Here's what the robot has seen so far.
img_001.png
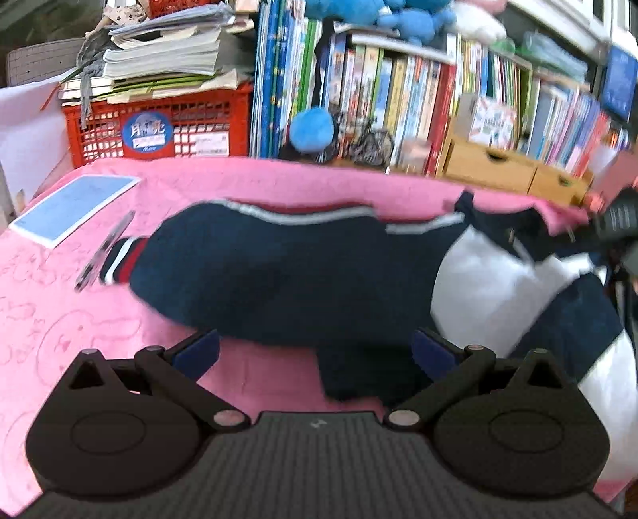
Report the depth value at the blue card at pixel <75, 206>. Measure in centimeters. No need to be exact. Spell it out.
Thirty centimetres
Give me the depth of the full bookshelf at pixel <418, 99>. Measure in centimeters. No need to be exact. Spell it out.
Forty-seven centimetres
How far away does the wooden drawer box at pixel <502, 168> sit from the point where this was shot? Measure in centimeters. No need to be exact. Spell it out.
Fifty-one centimetres
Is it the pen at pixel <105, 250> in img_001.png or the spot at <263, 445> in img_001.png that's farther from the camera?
The pen at pixel <105, 250> in img_001.png
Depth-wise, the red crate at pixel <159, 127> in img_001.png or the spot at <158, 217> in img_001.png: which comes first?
The spot at <158, 217> in img_001.png
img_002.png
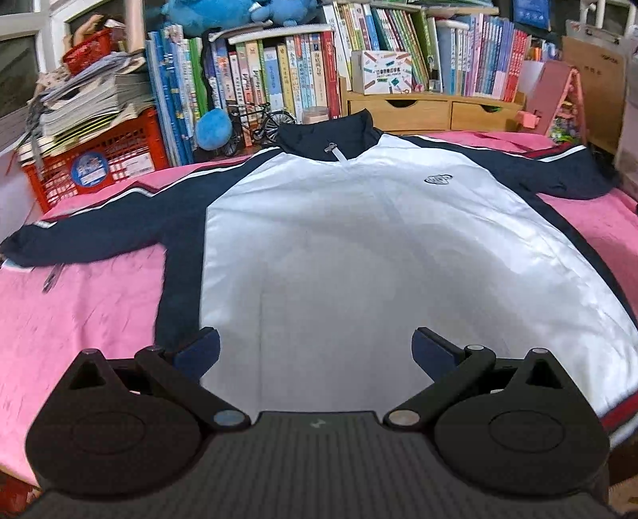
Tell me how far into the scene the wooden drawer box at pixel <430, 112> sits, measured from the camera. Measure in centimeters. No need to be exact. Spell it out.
Fifty-four centimetres
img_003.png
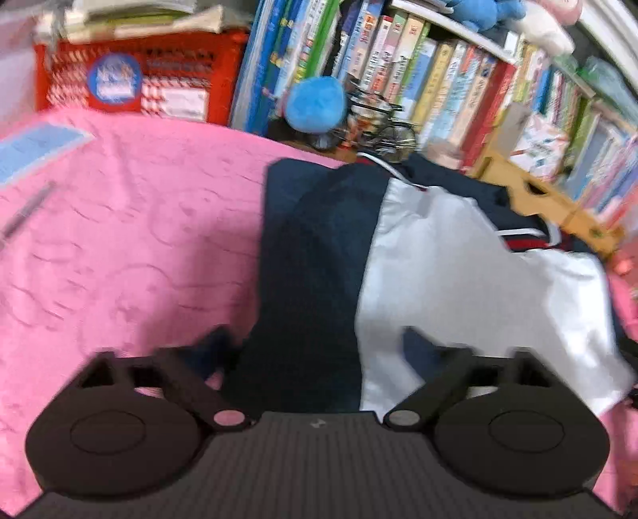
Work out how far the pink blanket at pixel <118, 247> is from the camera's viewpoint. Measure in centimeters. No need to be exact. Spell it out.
Seventeen centimetres
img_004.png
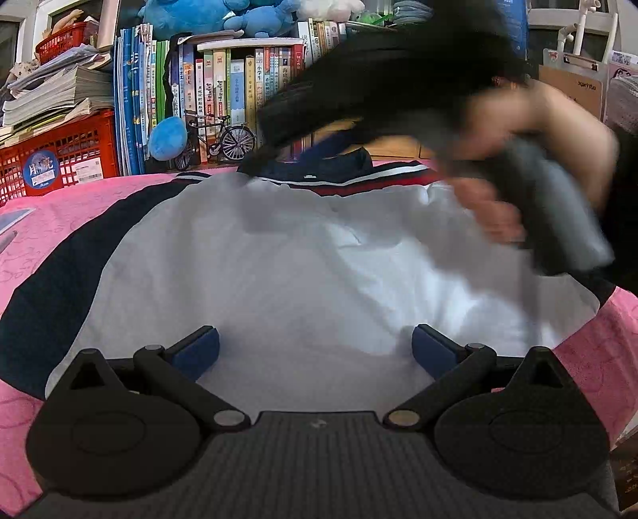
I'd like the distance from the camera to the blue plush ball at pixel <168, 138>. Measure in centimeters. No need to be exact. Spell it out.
Forty-one centimetres
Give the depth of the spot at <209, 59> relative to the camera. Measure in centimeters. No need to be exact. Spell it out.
Forty-two centimetres
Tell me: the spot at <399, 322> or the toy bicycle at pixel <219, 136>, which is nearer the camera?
The spot at <399, 322>
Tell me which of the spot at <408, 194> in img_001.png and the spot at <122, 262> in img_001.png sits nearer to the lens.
The spot at <122, 262> in img_001.png
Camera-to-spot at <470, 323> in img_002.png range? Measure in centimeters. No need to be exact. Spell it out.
Eighteen centimetres
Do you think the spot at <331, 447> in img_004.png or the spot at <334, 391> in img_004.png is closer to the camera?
The spot at <331, 447> in img_004.png
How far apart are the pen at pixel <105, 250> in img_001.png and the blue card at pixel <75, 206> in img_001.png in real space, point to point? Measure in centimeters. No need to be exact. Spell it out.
Fifteen centimetres
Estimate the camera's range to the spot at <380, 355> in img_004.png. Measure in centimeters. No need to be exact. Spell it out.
Thirteen centimetres
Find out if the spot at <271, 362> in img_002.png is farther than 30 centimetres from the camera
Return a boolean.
False
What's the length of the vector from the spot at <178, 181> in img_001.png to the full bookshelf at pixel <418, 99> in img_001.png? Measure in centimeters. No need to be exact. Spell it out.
Forty-three centimetres
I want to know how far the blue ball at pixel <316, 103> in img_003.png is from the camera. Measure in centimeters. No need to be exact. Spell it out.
Thirty-one centimetres
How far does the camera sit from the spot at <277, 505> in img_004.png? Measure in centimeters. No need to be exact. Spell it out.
Four centimetres
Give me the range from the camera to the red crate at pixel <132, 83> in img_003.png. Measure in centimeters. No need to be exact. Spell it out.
Twenty-eight centimetres
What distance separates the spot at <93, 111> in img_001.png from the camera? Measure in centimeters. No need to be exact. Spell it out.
Thirty-five centimetres
